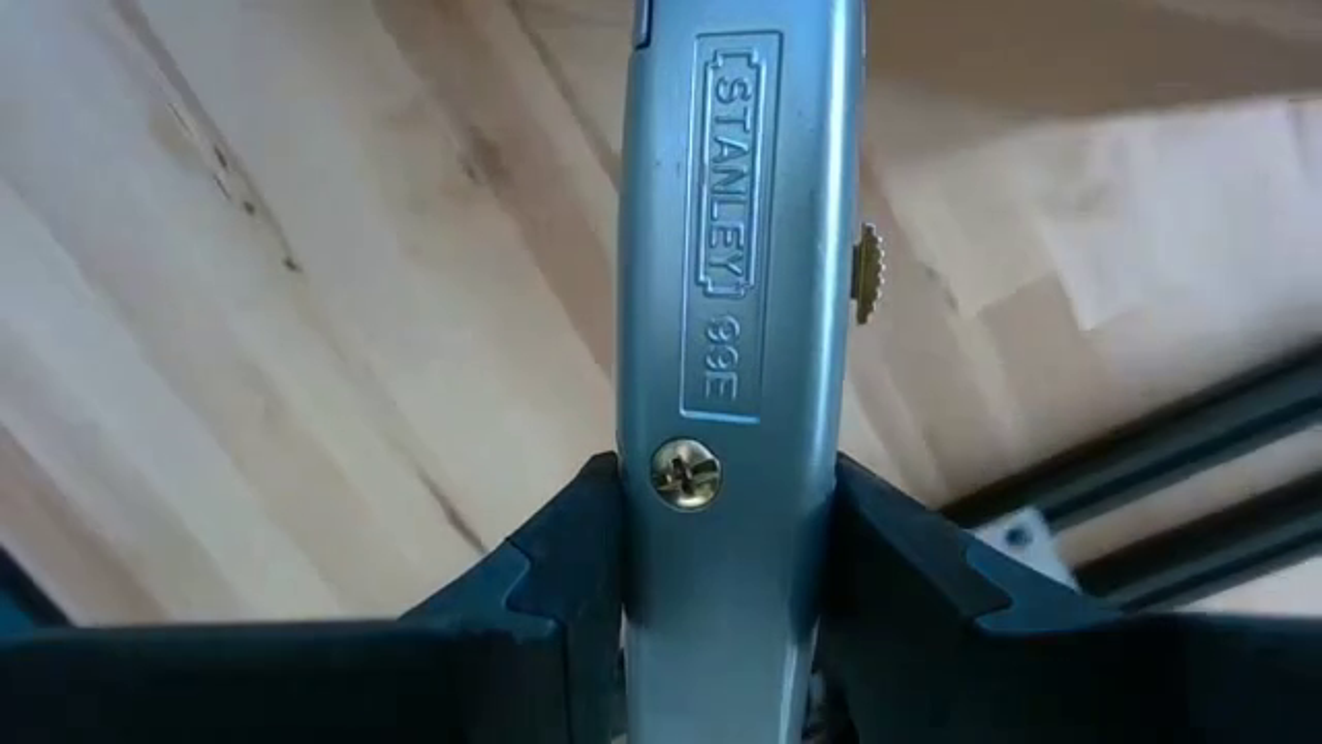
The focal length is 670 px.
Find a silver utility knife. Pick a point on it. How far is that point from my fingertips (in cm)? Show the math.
Where the fingertips would meet: at (727, 488), depth ≈ 10.9 cm
Silver utility knife: at (746, 65), depth ≈ 7.9 cm
Ahead = object depth - fingertip depth = 7.9 - 10.9 = -3.0 cm
Right of the fingertips ≈ -0.1 cm
Down from the fingertips ≈ -5.5 cm
Straight-line distance = √(ahead² + right² + down²) = √((-3.0)² + (-0.1)² + (-5.5)²) = 6.3 cm
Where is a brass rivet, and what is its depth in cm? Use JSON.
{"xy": [686, 466], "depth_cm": 8.8}
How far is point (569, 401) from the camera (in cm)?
28.8
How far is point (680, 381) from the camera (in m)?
0.087
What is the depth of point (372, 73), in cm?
25.4
